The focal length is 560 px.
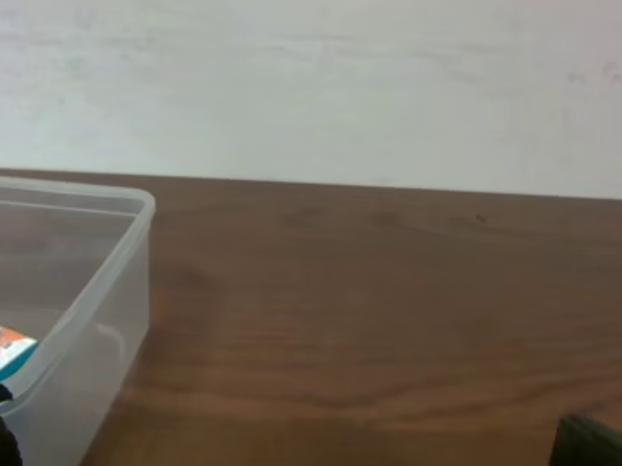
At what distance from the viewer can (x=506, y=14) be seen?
54.6 cm

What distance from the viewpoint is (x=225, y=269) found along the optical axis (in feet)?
1.496

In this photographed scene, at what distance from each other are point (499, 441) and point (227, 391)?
6.35 inches

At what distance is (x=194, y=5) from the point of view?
0.535 meters

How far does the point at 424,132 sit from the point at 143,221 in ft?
1.208

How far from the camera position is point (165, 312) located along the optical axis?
39.8 centimetres

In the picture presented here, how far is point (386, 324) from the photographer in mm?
405

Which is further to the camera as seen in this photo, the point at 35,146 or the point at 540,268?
the point at 35,146

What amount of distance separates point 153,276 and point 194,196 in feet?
0.517

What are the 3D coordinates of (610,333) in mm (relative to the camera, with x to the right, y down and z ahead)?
(219, 74, 415)

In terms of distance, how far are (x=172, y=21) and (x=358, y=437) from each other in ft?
1.402

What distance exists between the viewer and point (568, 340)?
15.94 inches

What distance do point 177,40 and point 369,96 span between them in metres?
0.200

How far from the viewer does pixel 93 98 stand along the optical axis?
1.890ft

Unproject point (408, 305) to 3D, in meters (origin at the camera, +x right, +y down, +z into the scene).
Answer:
(0.074, 0.056, 0.430)

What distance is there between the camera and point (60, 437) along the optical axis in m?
0.246

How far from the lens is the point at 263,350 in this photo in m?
0.370

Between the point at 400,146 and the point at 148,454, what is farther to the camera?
the point at 400,146

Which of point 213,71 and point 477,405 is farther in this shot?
point 213,71

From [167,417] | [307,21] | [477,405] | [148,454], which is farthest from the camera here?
[307,21]

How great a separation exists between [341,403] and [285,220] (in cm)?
24.3

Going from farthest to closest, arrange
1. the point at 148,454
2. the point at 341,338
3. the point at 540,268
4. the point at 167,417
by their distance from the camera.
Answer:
the point at 540,268 → the point at 341,338 → the point at 167,417 → the point at 148,454

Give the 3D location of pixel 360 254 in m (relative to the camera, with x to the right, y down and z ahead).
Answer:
(0.043, 0.019, 0.492)
